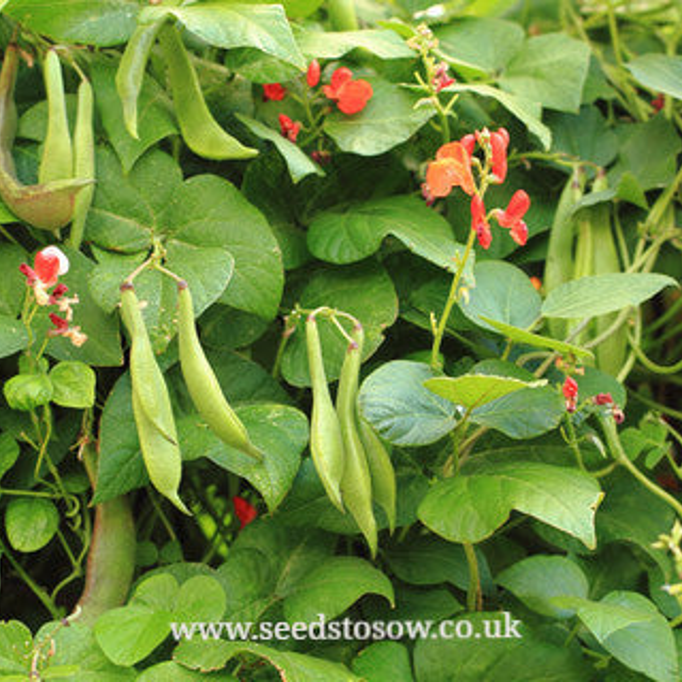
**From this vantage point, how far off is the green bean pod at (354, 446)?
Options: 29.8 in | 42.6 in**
42.6 in

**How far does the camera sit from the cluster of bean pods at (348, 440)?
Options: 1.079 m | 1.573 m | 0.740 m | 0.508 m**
1.079 m

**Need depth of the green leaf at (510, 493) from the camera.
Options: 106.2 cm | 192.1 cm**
106.2 cm

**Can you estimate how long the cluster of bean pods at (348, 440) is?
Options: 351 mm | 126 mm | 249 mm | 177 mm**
177 mm

